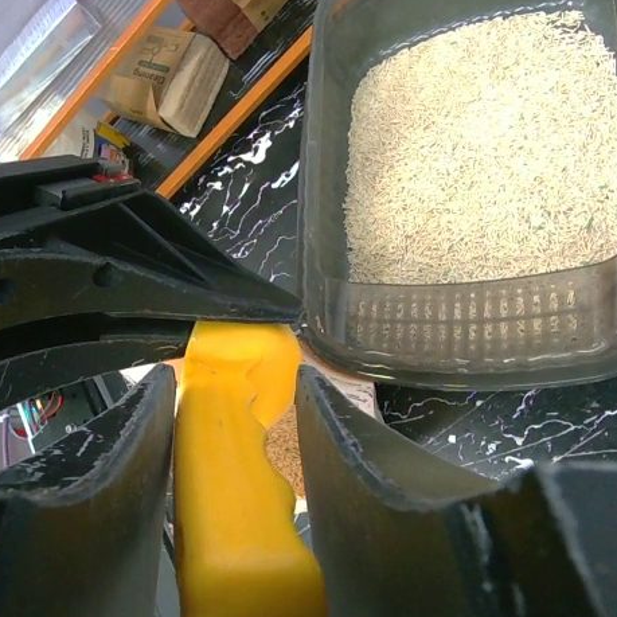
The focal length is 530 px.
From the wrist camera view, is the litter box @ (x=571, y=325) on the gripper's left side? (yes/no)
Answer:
no
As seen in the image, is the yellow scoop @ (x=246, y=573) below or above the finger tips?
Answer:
below
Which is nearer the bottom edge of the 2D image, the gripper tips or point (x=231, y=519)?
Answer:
point (x=231, y=519)
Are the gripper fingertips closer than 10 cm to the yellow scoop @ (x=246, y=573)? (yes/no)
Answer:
yes
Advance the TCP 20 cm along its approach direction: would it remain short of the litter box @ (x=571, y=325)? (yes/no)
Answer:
no
